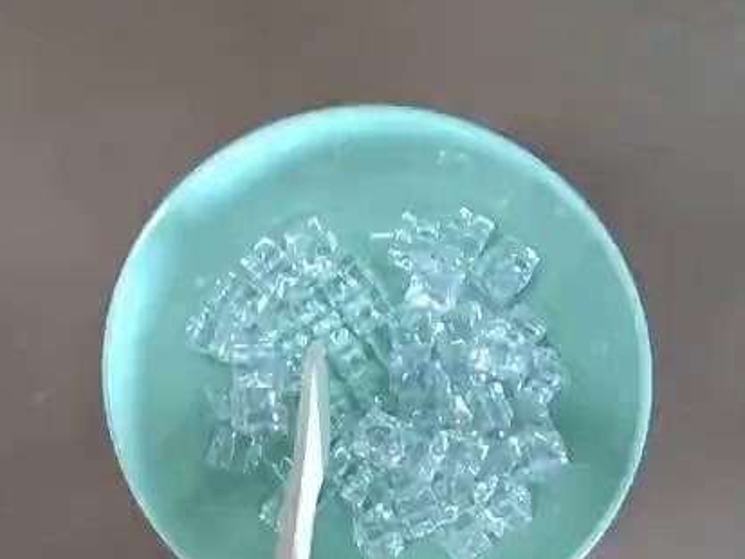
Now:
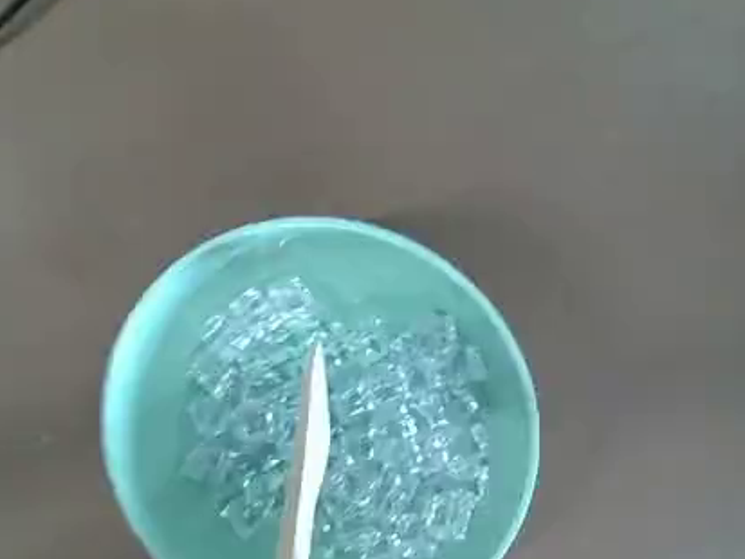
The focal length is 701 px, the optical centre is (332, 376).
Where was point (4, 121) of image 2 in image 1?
out of view
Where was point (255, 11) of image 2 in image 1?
out of view
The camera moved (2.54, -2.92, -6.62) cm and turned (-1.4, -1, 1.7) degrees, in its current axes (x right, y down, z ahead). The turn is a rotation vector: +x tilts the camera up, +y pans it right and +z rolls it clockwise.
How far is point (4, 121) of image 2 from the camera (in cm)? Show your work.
In image 1: out of view, so can't triangulate
Depth ≈ 41.1 cm
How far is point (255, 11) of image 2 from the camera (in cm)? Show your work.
In image 1: out of view, so can't triangulate
Depth ≈ 37.4 cm
